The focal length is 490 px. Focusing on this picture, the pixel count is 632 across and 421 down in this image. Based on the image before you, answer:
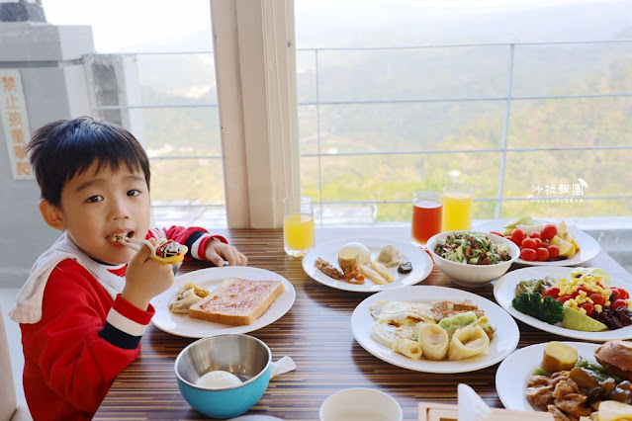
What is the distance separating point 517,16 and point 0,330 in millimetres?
3988

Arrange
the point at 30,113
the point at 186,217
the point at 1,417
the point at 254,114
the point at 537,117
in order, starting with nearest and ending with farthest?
the point at 1,417 → the point at 254,114 → the point at 30,113 → the point at 186,217 → the point at 537,117

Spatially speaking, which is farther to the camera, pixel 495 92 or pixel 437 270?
pixel 495 92

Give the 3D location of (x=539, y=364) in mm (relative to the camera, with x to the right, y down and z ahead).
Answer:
(404, 278, 885)

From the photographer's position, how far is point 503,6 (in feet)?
11.3

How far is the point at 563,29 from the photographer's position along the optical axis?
3.77m

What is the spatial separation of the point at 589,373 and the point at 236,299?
73cm

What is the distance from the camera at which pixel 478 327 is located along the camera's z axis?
0.97m

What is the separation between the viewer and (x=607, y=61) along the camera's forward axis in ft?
13.1

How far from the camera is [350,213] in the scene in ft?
13.4

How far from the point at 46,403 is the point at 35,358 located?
129mm

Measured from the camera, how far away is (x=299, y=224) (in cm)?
148

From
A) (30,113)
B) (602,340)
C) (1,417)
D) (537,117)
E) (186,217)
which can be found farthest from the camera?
(537,117)

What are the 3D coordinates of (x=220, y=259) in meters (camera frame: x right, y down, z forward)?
(-0.28, 0.14, 1.41)

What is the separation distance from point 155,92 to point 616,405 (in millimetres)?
2961

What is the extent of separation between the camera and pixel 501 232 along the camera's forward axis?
1555mm

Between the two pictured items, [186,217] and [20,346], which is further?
[186,217]

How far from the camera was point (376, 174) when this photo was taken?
4.53 meters

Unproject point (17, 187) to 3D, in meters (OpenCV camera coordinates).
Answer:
(-1.30, -0.10, 2.13)

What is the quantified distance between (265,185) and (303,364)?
37.4 inches

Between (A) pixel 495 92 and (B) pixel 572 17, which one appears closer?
(B) pixel 572 17

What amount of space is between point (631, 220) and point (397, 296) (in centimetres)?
245

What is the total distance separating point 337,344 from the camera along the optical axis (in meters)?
1.03
